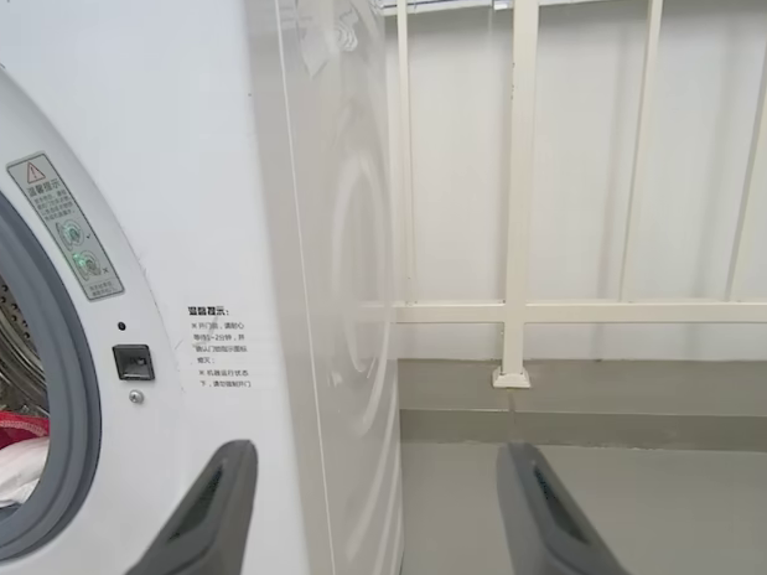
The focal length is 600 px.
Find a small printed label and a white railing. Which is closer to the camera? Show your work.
Small printed label: at (46, 191), depth ≈ 31.7 cm
White railing: at (514, 312), depth ≈ 108.5 cm
Comparison: 31.7 < 108.5
Answer: small printed label
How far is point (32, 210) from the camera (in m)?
0.323
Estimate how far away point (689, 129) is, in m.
1.026
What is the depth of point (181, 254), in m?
0.297
